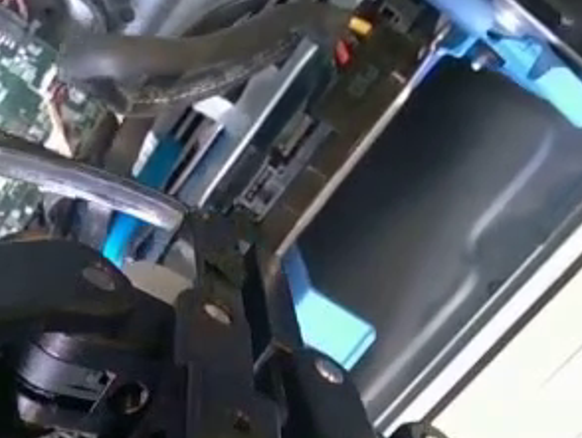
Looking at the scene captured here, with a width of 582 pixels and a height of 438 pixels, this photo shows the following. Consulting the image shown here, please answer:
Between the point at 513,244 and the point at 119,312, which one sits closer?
the point at 119,312

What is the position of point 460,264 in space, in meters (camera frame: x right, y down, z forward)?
(0.045, 0.013, 0.218)

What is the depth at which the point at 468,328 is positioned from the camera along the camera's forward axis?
0.635 feet

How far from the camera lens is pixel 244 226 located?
0.507 ft

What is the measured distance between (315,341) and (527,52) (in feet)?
0.27

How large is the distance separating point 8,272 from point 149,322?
23 mm

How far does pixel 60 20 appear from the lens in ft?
0.94

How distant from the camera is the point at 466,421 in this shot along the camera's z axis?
400 millimetres

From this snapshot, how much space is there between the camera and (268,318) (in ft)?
0.43

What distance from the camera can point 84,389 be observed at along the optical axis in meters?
0.10

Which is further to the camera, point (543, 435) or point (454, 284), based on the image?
point (543, 435)

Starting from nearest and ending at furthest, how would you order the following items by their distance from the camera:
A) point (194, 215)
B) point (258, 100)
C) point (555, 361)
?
1. point (194, 215)
2. point (258, 100)
3. point (555, 361)

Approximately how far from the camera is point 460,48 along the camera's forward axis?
204mm

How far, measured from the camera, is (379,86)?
7.13 inches

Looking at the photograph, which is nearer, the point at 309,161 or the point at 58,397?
the point at 58,397

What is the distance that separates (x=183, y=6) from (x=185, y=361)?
0.23 m

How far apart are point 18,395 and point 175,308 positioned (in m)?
0.03

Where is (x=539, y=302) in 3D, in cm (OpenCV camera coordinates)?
(5.6, 1.9, 18.5)

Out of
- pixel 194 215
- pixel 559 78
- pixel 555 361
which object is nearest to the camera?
pixel 194 215

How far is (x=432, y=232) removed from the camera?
237 millimetres

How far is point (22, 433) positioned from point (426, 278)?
147mm

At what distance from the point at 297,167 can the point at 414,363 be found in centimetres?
6.1

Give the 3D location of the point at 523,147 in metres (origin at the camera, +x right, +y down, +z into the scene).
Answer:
(0.063, -0.019, 0.227)
